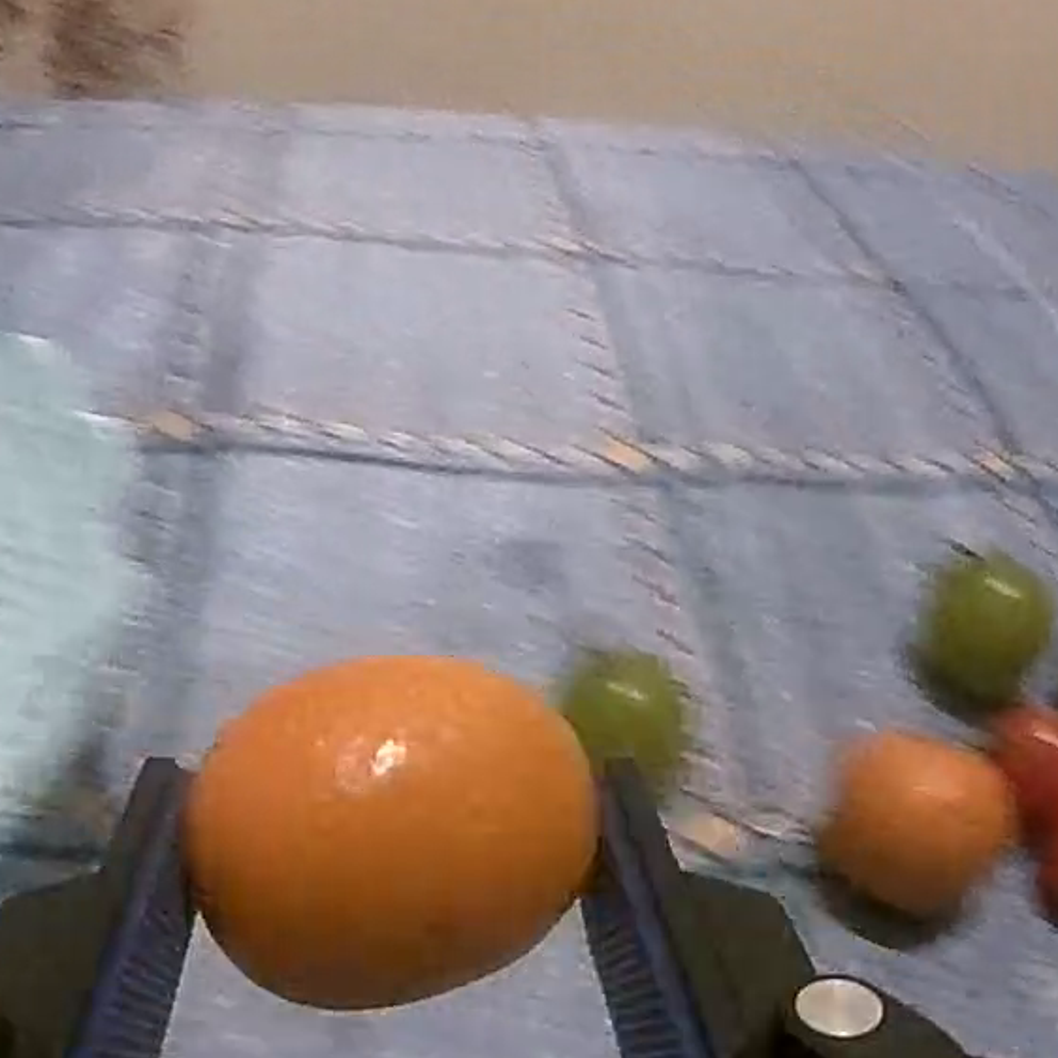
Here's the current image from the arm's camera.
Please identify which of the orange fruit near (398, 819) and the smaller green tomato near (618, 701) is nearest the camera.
The orange fruit
